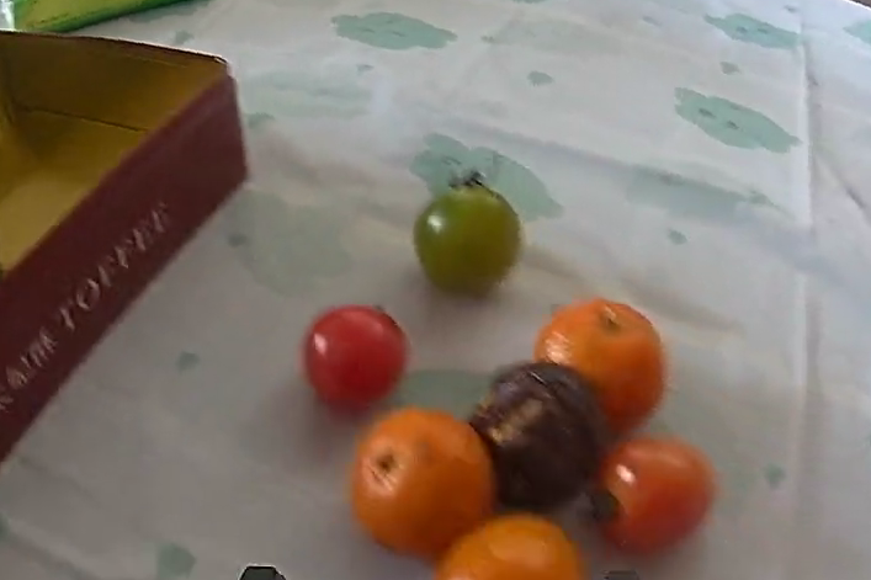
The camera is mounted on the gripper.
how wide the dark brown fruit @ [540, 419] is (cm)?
3.1 centimetres

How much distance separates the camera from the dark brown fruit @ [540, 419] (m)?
0.191 metres

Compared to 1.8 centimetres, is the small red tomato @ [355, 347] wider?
Yes

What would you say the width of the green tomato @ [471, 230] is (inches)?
1.4 inches

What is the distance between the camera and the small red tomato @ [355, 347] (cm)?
21.5 centimetres

